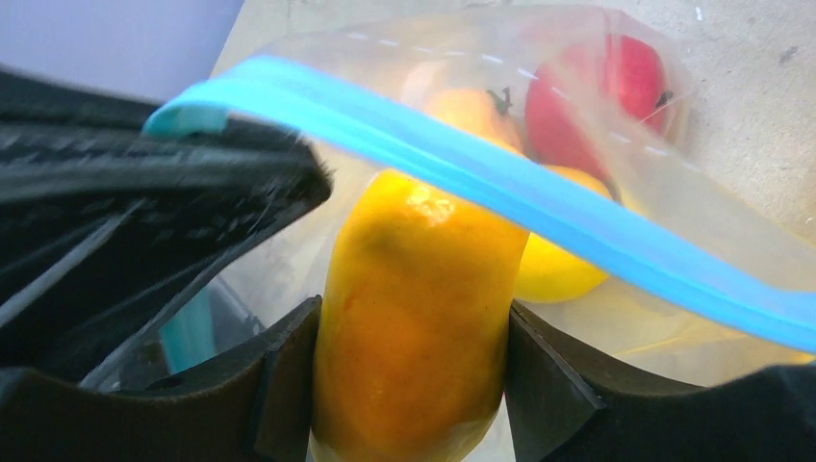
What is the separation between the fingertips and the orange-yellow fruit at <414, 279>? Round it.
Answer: Approximately 4 centimeters.
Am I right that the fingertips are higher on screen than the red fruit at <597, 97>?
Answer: No.
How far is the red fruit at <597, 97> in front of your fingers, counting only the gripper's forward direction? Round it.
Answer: Approximately 17 centimeters.
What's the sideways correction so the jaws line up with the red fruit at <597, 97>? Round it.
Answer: Right 12 centimeters.
